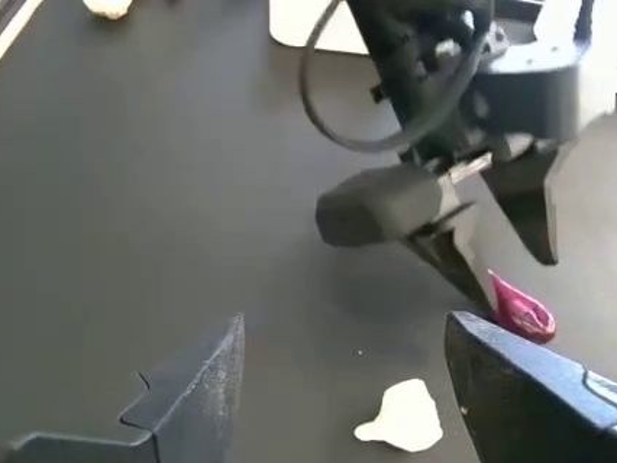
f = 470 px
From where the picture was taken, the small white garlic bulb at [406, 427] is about 245 mm away.
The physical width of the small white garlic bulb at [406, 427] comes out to 30 mm.
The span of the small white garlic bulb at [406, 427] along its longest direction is 44 mm.
